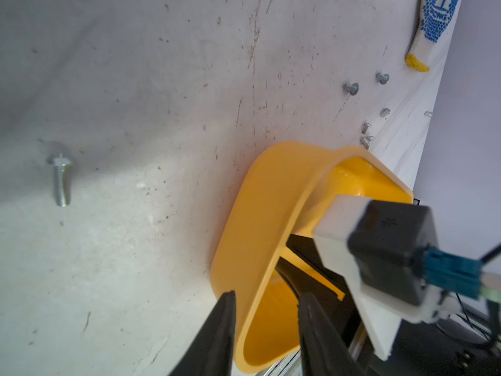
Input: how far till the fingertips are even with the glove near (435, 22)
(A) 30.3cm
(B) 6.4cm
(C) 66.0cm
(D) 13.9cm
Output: A
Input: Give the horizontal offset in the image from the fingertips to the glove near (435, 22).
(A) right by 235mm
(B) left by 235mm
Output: A
